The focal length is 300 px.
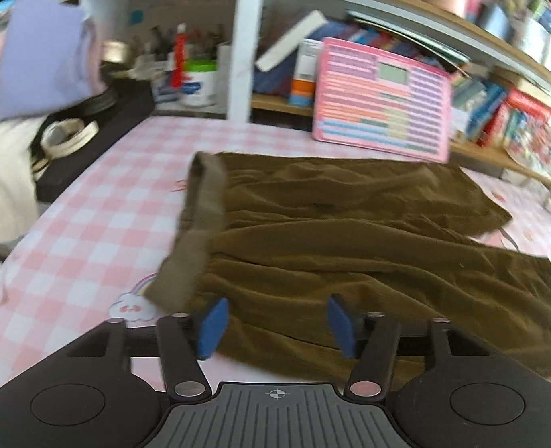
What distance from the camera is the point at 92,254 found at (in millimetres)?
251

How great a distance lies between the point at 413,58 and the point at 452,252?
47.4 cm

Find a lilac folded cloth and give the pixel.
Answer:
[44,56]

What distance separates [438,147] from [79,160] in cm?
66.1

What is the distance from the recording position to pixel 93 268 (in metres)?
0.24

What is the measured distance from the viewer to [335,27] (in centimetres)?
51.9

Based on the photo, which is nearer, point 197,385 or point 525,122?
point 197,385

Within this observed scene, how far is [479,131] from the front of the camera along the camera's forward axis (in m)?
0.63

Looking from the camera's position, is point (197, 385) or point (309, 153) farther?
point (309, 153)

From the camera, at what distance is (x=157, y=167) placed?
39.2cm

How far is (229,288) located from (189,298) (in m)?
0.03

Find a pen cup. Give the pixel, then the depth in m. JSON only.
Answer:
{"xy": [197, 79], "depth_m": 0.564}

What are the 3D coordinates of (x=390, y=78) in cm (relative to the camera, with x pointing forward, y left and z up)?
(52.0, -22.7, 29.0)

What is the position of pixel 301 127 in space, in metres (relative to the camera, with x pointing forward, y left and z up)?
(0.599, -0.053, 0.200)

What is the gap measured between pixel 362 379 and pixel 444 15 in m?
0.64

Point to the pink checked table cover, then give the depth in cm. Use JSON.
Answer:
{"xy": [88, 240], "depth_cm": 26.4}

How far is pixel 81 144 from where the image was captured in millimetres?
357

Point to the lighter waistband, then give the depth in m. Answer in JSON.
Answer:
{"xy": [194, 232], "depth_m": 0.262}

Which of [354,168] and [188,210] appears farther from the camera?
[354,168]

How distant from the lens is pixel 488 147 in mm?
657

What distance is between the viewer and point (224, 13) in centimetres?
64.9
